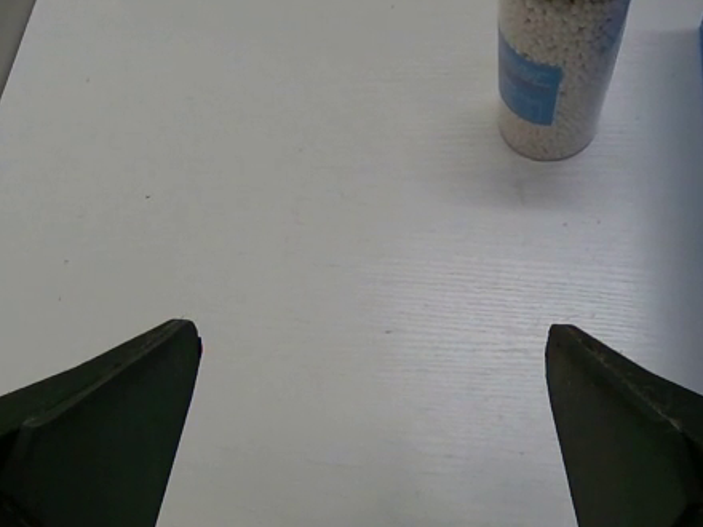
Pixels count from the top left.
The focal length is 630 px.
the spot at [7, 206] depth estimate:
17.1 inches.
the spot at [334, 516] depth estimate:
12.6 inches.
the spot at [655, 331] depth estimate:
12.5 inches.
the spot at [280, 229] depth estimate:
15.1 inches.
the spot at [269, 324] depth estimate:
14.3 inches.
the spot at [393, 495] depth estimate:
12.5 inches.
